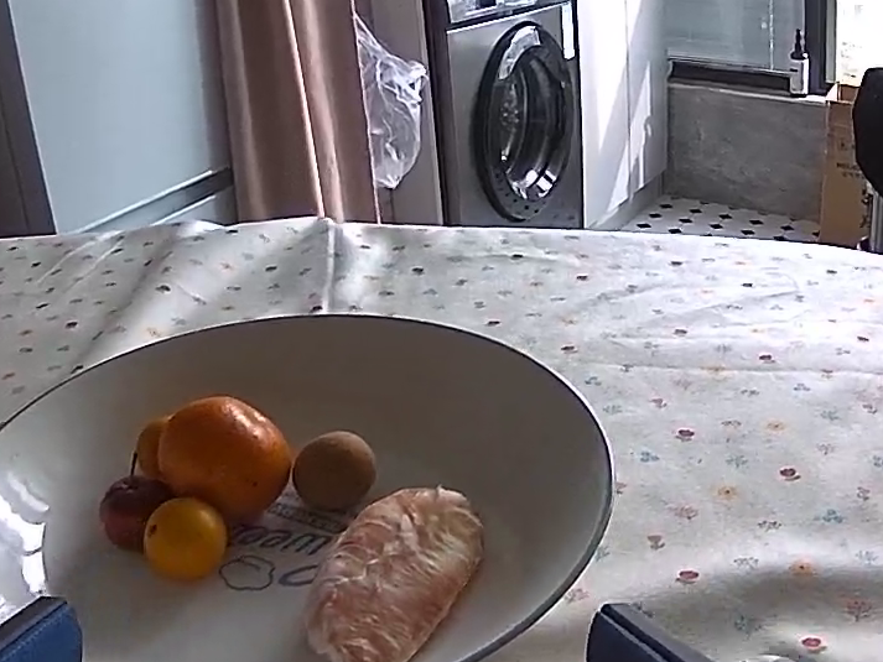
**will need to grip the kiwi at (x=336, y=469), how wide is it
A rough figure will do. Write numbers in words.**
three centimetres

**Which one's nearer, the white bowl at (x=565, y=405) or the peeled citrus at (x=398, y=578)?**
the peeled citrus

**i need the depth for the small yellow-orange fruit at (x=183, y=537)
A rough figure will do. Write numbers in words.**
twenty-eight centimetres

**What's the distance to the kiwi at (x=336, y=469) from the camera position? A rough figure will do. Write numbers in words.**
thirty centimetres

